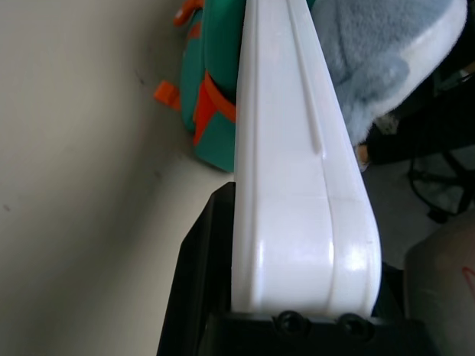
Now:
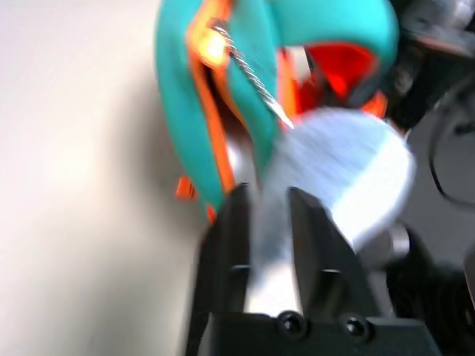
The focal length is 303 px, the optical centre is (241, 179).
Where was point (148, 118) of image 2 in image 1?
[151, 16]
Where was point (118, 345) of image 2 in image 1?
[43, 234]
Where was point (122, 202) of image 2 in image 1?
[95, 89]
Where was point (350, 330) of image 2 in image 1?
on the gripper
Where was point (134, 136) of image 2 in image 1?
[130, 28]
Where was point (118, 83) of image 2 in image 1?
out of view
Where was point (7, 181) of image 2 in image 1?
out of view
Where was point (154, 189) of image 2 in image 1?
[137, 88]
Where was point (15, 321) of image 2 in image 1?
out of view
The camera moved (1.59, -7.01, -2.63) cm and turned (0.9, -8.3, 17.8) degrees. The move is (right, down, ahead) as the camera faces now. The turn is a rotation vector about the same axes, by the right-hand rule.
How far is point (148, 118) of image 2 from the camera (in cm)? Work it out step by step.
Same point in image 1: (151, 16)
Lens distortion: small
Without the rotation = (151, 16) rotated by (-0.9, 8.3, -17.8) degrees = (155, 56)
Parallax in y = 56 - 118 = -62 px
Pixels from centre = 56 - 179 = -123 px
Depth = (focal length * move down - pixels from centre * move ahead) / parallax = (303 * (-7.01) - (-123) * (-2.63)) / (-62) = (-2124.03 - 323.49) / (-62) = -2447.52 / (-62) = 39.5 cm
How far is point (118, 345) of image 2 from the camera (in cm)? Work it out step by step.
Same point in image 1: (43, 234)
Lens distortion: small
Without the rotation = (43, 234) rotated by (-0.9, 8.3, -17.8) degrees = (124, 282)
Parallax in y = 282 - 345 = -63 px
Pixels from centre = 282 - 179 = 103 px
Depth = (focal length * move down - pixels from centre * move ahead) / parallax = (303 * (-7.01) - 103 * (-2.63)) / (-63) = (-2124.03 - (-270.89)) / (-63) = -1853.14 / (-63) = 29.4 cm
